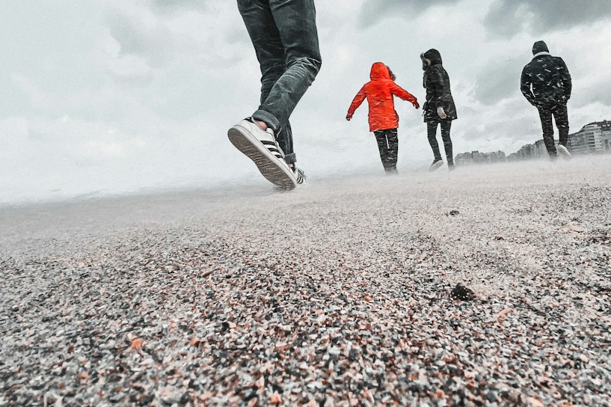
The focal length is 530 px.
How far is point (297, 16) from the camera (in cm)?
248.5
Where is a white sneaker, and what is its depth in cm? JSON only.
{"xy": [262, 152], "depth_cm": 221.9}
